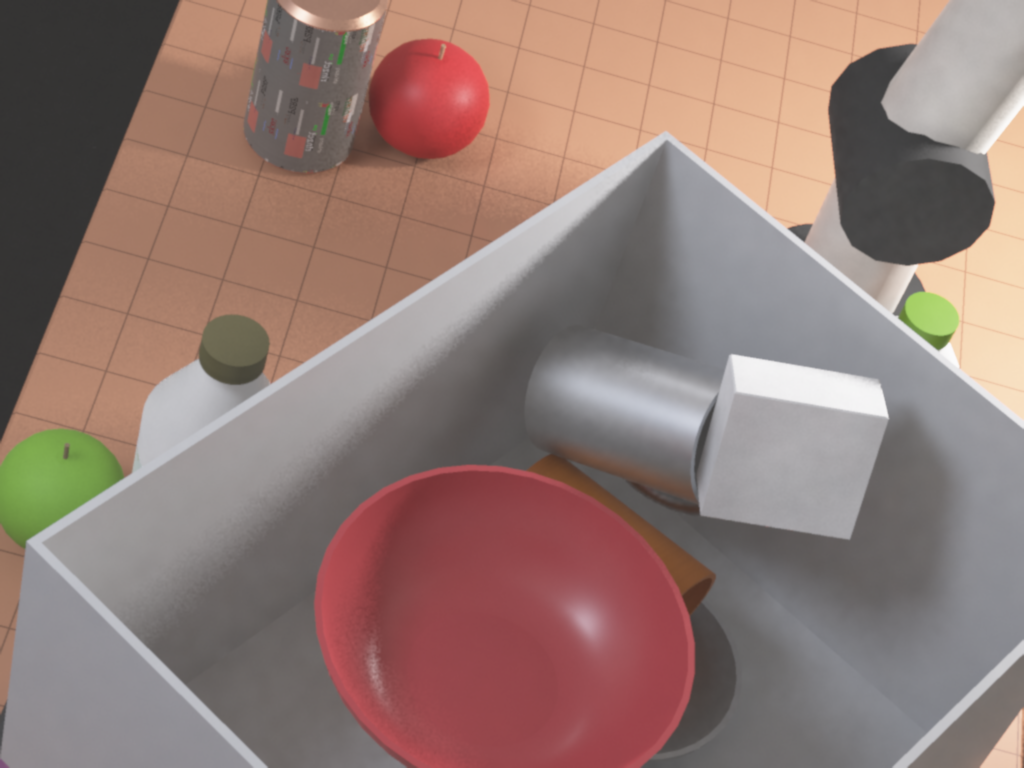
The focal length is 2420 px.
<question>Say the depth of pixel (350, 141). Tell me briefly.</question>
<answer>That's 1.42 metres.</answer>
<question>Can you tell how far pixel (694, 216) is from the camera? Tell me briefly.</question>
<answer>Close to 1.19 metres.</answer>
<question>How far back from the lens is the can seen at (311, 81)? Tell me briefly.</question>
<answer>1.36 metres or so.</answer>
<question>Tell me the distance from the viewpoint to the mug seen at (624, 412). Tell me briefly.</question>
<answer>Approximately 1.15 metres.</answer>
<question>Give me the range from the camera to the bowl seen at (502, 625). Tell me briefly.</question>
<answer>1.08 metres, roughly.</answer>
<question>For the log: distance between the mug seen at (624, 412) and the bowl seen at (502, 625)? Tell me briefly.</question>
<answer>approx 0.13 metres</answer>
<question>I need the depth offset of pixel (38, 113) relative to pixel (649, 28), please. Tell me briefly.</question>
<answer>By about 1.04 metres.</answer>
